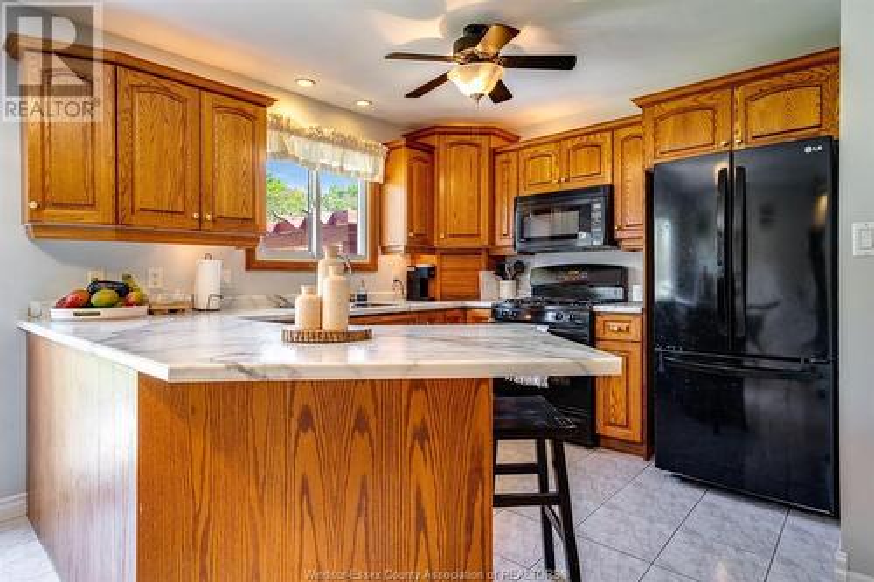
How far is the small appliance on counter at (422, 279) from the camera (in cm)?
414.8
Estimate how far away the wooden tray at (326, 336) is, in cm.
131.7
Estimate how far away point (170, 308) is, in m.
2.568
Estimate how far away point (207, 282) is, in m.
2.785
